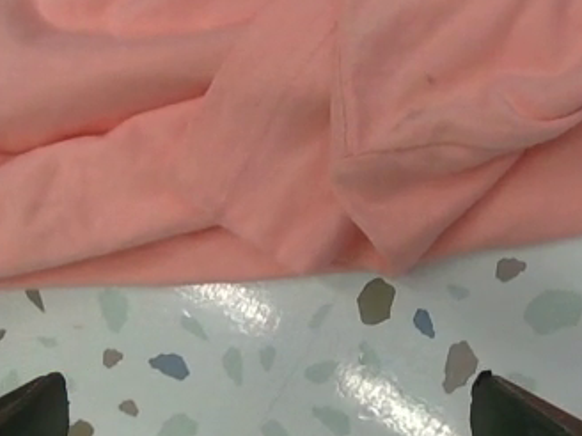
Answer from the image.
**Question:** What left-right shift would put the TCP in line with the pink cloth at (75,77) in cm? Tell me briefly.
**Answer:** Approximately 7.3 cm to the left.

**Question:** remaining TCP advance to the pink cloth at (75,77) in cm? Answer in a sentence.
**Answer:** That'd be 15.1 cm.

